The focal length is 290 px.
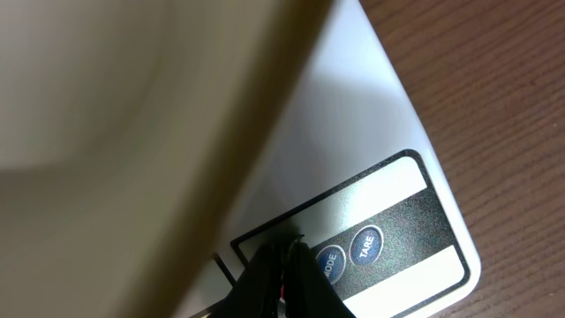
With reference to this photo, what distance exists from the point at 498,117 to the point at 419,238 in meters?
0.06

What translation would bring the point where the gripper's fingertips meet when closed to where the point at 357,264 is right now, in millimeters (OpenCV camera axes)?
(26, 2, 2)

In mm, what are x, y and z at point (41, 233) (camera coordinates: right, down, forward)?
(-80, 25, 94)

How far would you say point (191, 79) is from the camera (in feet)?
0.30

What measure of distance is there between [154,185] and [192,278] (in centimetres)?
3.4

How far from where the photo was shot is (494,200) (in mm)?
113

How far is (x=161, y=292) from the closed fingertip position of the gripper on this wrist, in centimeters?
4.2

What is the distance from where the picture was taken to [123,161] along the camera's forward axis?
90mm

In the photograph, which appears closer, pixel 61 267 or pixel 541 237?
pixel 61 267

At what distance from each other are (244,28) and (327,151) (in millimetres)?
47

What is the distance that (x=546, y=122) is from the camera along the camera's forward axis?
0.366ft

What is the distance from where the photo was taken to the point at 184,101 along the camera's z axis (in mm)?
90

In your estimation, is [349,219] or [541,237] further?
[541,237]

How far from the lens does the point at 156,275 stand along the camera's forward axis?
0.10 metres

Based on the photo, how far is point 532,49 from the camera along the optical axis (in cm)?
11.0

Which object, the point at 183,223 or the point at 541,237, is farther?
the point at 541,237

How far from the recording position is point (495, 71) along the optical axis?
0.11 meters

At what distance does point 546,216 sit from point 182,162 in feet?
0.46

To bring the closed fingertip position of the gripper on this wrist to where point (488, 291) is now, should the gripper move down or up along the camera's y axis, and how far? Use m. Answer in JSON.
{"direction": "down", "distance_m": 0.020}

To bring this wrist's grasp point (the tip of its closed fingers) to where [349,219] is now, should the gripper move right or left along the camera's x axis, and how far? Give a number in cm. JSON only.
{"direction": "right", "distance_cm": 2.2}

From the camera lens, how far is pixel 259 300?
0.197ft

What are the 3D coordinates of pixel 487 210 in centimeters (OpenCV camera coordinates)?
(8.1, 2.1, 11.4)

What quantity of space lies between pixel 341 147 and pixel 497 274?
0.290 ft

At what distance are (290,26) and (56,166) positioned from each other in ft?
0.28

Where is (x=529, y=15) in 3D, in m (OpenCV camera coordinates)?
(0.094, -0.055, 0.109)
